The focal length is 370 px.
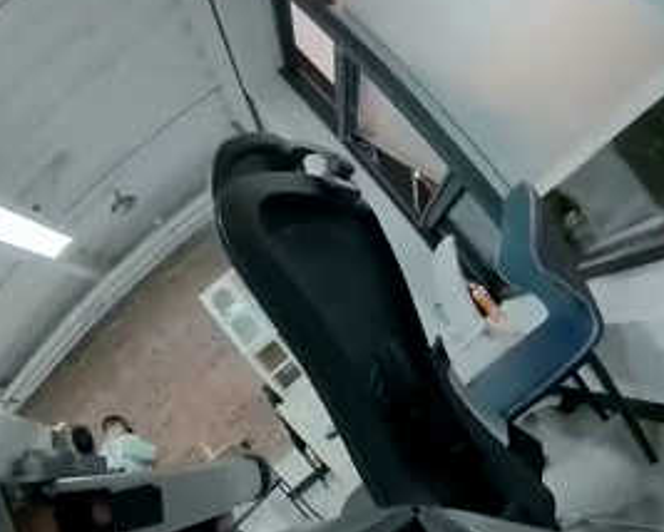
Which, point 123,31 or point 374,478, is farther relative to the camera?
point 123,31

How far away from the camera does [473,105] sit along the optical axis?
1.40m

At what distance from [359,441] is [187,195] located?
3905mm

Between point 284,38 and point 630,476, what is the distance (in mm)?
3144

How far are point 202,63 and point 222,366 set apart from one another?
8.445 feet

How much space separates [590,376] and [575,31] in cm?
108.6

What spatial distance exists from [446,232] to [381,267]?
1.84m

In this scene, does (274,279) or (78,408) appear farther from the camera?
(78,408)

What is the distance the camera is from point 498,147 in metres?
1.43

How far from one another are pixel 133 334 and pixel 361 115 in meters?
3.00

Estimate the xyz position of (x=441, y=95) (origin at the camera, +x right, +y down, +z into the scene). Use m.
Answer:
(0.443, -0.751, 1.541)

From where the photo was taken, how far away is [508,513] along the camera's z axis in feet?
1.41

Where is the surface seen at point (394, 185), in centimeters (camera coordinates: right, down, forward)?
(41.4, -56.4, 257.4)

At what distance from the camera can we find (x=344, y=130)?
2615 millimetres

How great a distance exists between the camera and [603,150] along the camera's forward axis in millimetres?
1024

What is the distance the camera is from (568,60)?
0.89m

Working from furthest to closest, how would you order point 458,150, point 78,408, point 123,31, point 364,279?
1. point 78,408
2. point 123,31
3. point 458,150
4. point 364,279

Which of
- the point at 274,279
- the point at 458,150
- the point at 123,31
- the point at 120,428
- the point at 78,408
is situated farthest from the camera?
the point at 78,408

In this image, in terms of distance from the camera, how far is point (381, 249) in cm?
81.8

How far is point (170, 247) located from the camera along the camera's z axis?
376.0cm

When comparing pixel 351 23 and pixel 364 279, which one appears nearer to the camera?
pixel 364 279

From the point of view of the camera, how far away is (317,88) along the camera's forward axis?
9.118ft

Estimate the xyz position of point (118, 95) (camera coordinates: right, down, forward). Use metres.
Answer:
(-1.458, -1.156, 2.419)
